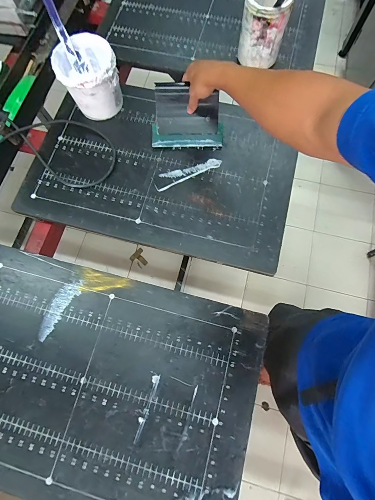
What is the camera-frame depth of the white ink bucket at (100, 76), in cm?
59.8
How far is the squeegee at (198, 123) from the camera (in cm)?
59.8
